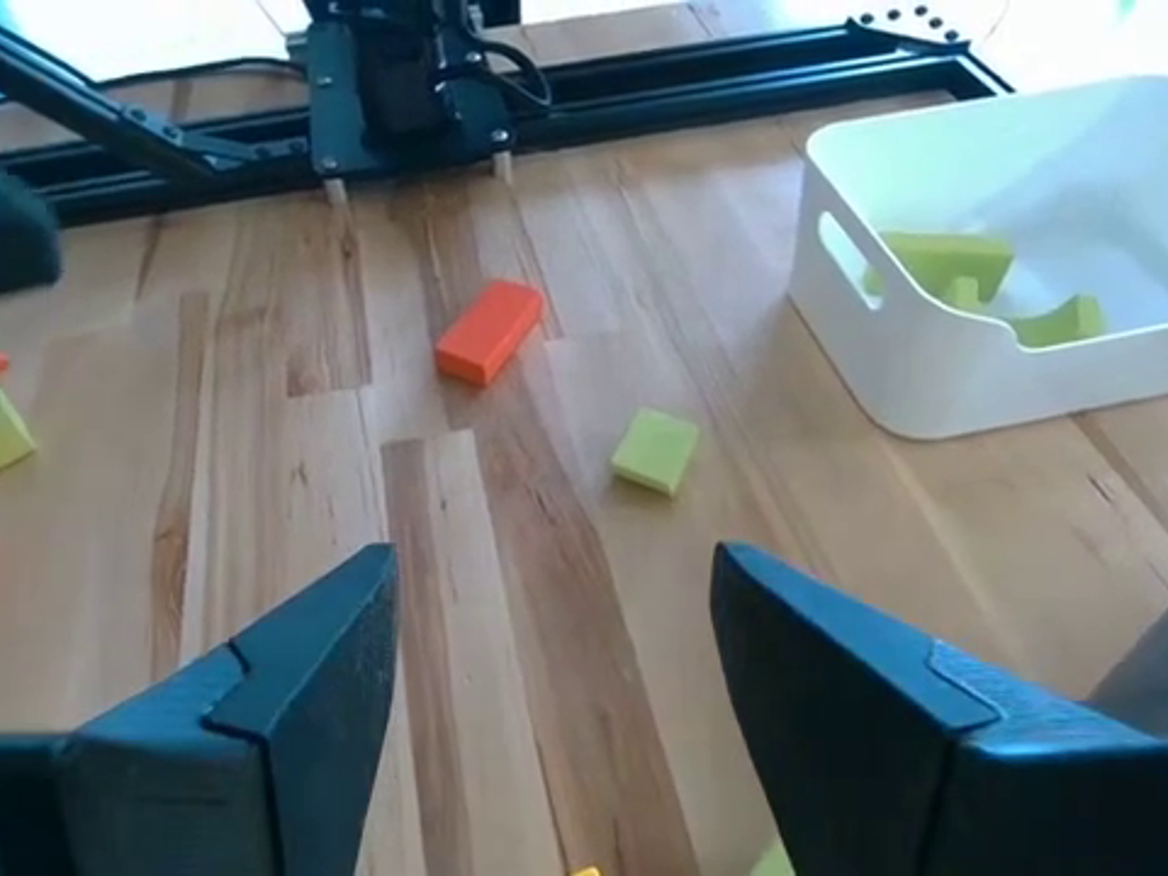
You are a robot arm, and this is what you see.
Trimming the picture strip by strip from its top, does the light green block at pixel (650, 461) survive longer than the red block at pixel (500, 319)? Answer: Yes
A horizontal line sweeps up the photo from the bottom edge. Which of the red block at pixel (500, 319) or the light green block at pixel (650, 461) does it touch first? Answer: The light green block
